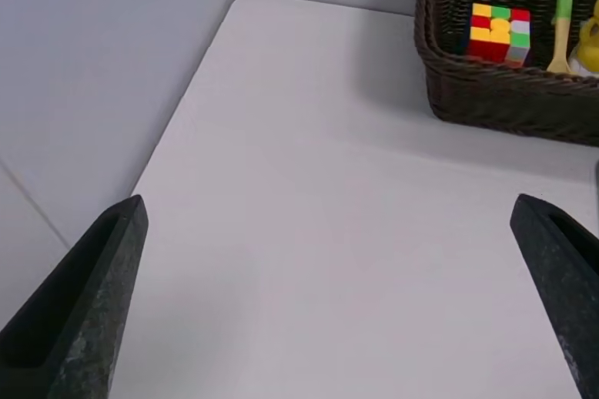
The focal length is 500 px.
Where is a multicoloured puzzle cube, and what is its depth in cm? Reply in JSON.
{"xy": [498, 43], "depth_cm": 45.9}
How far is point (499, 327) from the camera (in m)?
0.39
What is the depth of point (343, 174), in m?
0.47
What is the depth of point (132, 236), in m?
0.11
